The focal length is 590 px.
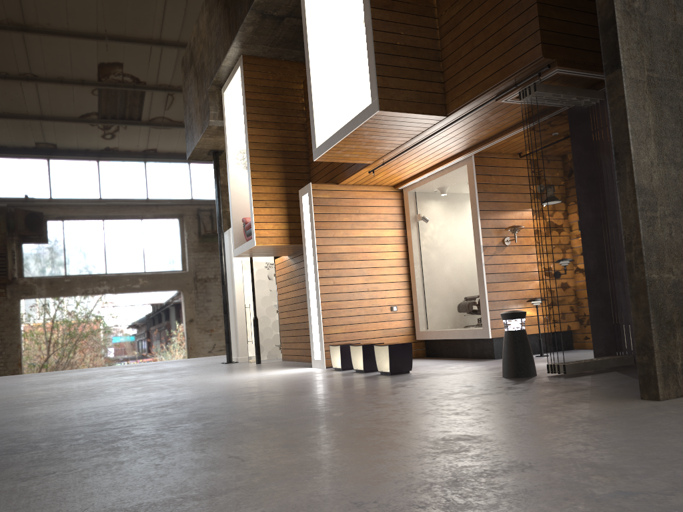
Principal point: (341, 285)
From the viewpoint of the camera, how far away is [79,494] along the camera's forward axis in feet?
9.02

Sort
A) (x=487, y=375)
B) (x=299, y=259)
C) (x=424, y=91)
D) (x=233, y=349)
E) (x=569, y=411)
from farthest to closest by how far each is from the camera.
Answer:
(x=233, y=349)
(x=299, y=259)
(x=424, y=91)
(x=487, y=375)
(x=569, y=411)

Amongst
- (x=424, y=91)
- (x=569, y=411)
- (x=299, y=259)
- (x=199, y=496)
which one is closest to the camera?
(x=199, y=496)

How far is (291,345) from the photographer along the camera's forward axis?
41.1ft

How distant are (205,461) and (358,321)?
679cm

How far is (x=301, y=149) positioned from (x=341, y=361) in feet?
14.5

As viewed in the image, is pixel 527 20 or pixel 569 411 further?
pixel 527 20

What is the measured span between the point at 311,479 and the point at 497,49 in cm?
517

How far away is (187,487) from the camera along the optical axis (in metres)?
2.71

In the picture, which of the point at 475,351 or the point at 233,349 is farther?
the point at 233,349

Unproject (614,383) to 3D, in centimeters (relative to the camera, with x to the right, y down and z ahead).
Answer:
(234, 84, 505)

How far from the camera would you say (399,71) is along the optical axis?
6857 millimetres

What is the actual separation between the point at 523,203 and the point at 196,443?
6.75m

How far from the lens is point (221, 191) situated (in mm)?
14221

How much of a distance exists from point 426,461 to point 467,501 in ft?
2.22

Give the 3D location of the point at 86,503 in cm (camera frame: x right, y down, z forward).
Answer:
(-112, 95, 259)

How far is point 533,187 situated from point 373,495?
15.1 ft

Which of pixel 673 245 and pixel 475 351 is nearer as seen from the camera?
pixel 673 245

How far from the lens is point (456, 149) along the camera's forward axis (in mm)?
8505

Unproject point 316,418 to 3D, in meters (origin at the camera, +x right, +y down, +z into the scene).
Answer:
(-0.19, 1.00, 4.46)

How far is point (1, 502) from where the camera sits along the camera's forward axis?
2.72m

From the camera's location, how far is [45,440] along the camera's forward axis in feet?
14.6

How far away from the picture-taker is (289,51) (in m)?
10.8
